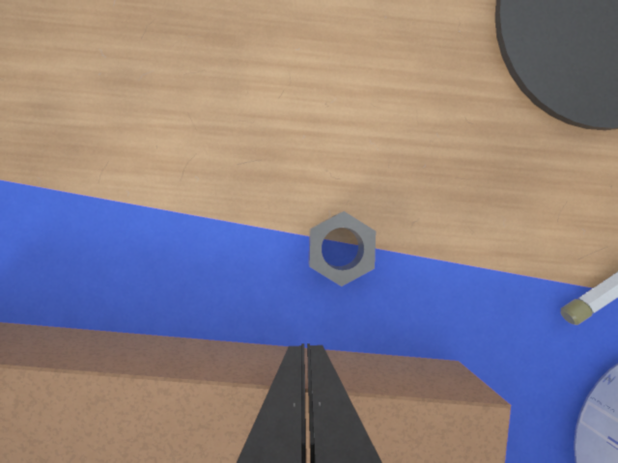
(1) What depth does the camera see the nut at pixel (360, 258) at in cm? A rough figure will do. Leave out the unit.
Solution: 14
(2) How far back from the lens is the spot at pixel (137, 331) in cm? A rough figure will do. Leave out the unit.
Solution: 15
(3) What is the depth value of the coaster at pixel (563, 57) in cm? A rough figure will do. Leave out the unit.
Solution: 15
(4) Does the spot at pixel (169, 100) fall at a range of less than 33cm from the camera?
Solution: yes
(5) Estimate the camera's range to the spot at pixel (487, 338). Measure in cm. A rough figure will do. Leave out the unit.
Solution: 16
